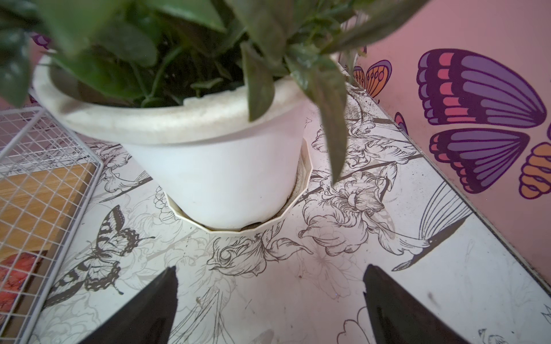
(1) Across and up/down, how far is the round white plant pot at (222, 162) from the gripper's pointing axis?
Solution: 2.5 cm left, 4.6 cm up
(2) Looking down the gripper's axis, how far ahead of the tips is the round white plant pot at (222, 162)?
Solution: About 2.8 cm
